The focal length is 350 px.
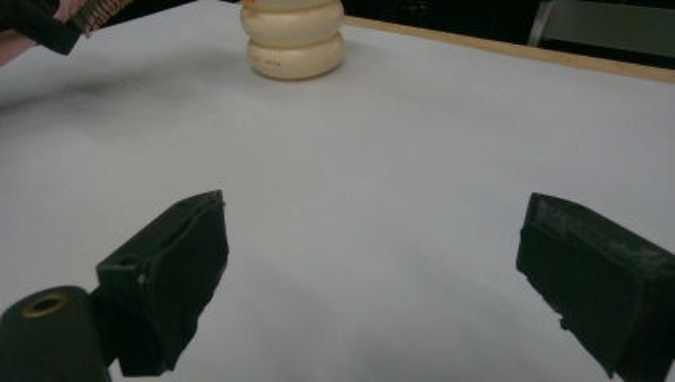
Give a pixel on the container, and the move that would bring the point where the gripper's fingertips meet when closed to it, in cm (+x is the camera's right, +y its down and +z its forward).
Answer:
[295, 40], offset (-4.7, -14.4, 20.5)

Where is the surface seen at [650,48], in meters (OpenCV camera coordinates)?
(1.194, -0.541, 1.313)

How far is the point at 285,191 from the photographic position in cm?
22.3

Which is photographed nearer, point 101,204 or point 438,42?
point 101,204

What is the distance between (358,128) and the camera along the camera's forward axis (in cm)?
27.7

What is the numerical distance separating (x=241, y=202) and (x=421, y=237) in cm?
11.1

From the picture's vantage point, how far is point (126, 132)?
0.286 metres

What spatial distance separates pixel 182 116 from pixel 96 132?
7.0 cm

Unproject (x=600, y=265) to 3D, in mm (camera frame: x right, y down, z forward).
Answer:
(51, 14, 66)

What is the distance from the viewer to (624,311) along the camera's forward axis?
0.061 m

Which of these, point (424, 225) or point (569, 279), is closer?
point (569, 279)

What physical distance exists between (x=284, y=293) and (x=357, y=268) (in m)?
0.039

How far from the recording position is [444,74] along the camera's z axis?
1.135 ft

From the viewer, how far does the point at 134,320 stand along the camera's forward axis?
0.062m

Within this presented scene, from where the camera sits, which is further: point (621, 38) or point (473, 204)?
point (621, 38)

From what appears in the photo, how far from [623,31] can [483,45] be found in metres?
1.322

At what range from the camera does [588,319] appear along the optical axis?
70 millimetres

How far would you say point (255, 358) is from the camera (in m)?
0.146
